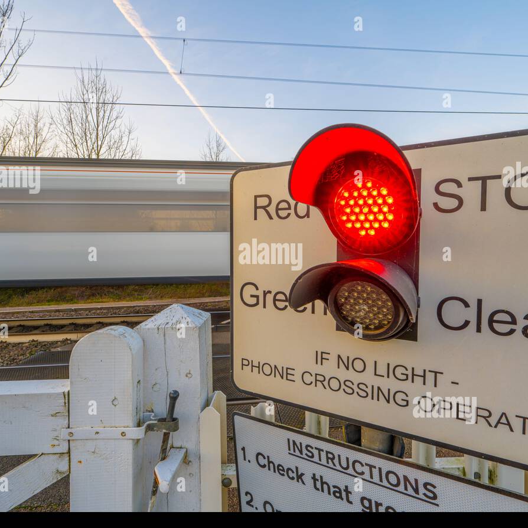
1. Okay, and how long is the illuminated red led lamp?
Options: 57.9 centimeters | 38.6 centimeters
38.6 centimeters
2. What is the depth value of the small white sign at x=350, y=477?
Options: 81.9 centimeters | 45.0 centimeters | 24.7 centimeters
81.9 centimeters
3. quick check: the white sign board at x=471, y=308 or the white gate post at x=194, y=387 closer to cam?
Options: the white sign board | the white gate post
the white sign board
